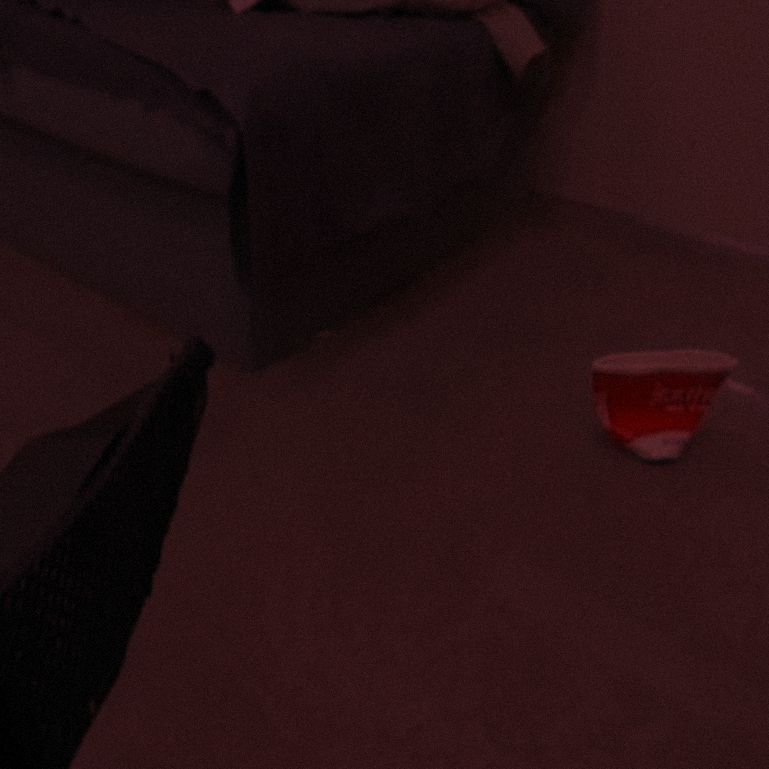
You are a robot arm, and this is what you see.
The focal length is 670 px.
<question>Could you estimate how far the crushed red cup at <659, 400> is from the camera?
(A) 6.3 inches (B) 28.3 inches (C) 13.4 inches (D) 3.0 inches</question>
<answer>(B) 28.3 inches</answer>
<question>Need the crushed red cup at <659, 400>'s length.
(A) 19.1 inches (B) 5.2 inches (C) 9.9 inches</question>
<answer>(B) 5.2 inches</answer>
